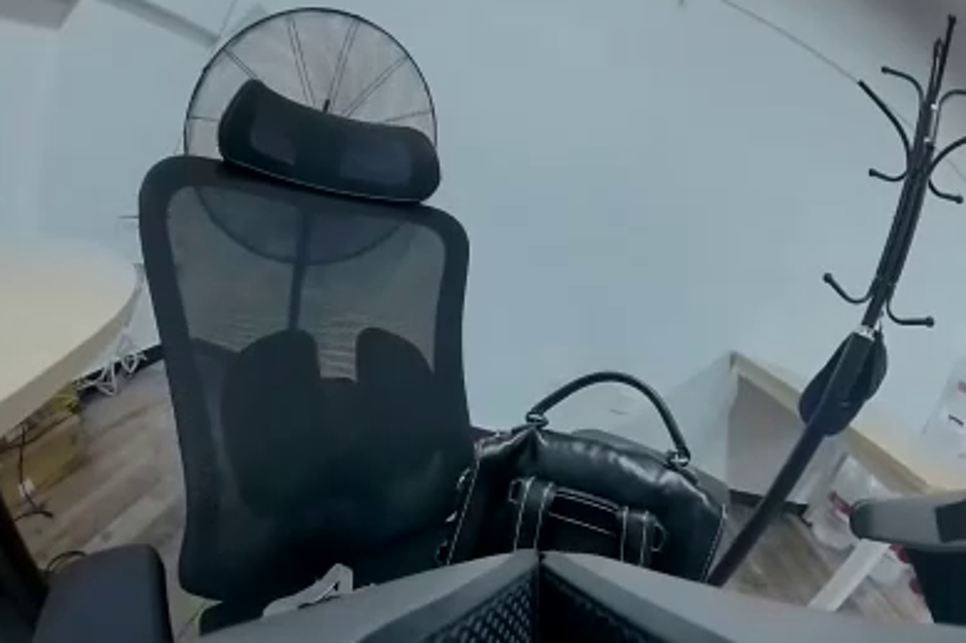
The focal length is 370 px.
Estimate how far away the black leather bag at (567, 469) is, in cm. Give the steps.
Physical size ≈ 14.2 cm
Edge pixels: (474, 463), (709, 480)
Apparent size = √((709 - 474)² + (480 - 463)²) = 236 px
Distance from the camera = focal length × physical size / apparent size = 370 × 14.2 / 236 = 22.3 cm
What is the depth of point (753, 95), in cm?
110.0
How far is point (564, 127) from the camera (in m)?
1.173
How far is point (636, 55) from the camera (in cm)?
106.9
